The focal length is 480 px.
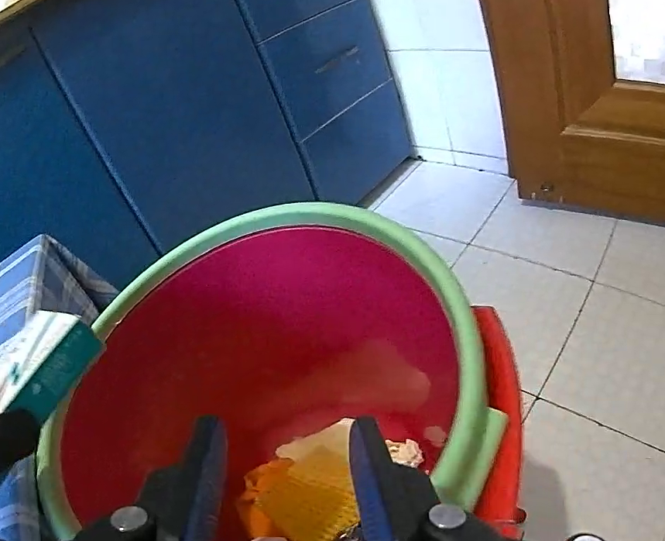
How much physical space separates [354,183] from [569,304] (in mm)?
602

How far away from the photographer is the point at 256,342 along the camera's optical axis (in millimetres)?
360

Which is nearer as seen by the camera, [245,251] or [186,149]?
[245,251]

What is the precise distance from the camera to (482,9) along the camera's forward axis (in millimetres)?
816

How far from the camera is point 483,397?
197 millimetres

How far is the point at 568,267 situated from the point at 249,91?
0.73 meters

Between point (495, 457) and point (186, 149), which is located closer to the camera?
point (495, 457)

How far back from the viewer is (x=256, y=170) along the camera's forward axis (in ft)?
3.13

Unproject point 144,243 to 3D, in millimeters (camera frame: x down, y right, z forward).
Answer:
(-51, -336, 805)

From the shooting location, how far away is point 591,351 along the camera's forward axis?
748mm

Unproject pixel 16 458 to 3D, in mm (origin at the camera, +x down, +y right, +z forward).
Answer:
(66, -113, 133)

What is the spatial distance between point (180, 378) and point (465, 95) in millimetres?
1055

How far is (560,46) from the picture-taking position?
2.523 feet

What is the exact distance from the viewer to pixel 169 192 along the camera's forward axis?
0.82m

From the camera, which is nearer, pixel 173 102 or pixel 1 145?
pixel 1 145

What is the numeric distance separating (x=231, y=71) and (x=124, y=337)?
2.289 ft

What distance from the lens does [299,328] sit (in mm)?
358
